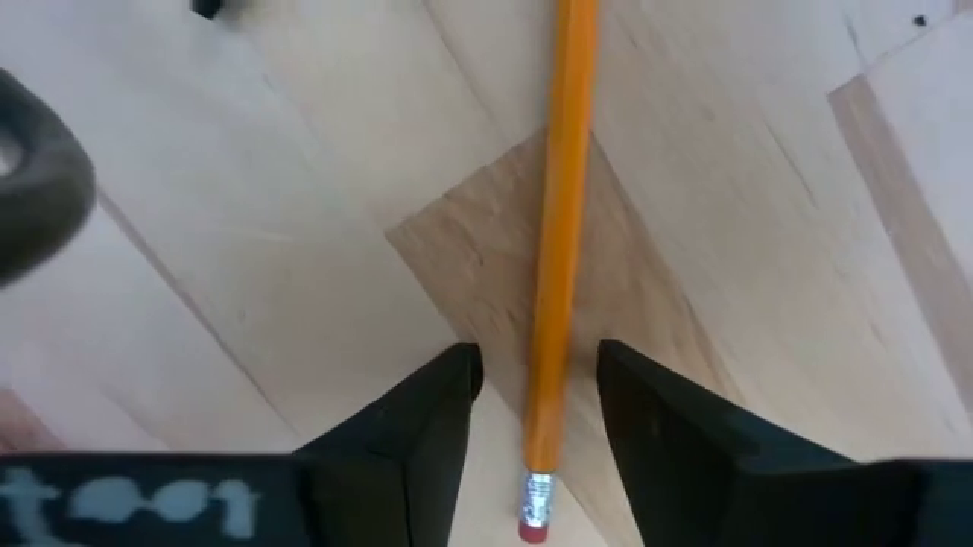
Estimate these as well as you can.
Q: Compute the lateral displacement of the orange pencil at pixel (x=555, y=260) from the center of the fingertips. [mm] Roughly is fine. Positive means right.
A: 2
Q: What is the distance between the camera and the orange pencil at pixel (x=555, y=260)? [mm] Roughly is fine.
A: 89
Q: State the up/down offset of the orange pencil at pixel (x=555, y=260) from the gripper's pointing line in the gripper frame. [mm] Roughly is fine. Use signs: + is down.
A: -28
